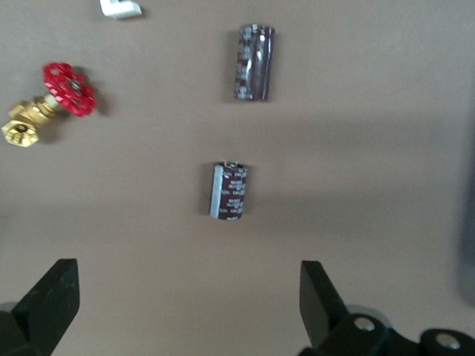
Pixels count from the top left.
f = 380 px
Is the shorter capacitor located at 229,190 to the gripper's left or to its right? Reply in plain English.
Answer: To grasp the shorter capacitor located at 229,190, the jaws have to slide right.
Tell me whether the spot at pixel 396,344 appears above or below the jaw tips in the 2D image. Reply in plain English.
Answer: In the 2D image, the spot at pixel 396,344 is below the jaw tips.
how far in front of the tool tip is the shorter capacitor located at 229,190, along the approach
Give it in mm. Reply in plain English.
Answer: Along where the gripper points, the separation between its tips and the shorter capacitor located at 229,190 is 159 millimeters.
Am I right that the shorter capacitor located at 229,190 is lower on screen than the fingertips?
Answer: No.
